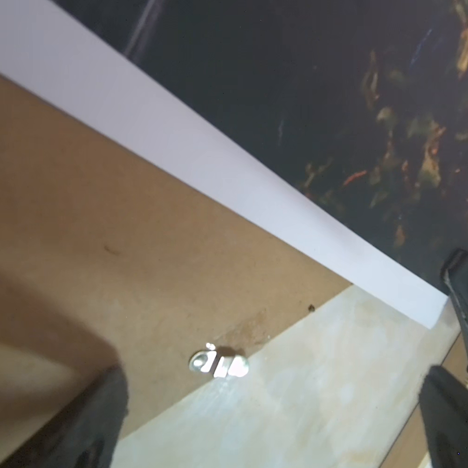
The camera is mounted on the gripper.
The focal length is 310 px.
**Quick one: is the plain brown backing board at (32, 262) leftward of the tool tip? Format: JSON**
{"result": true}

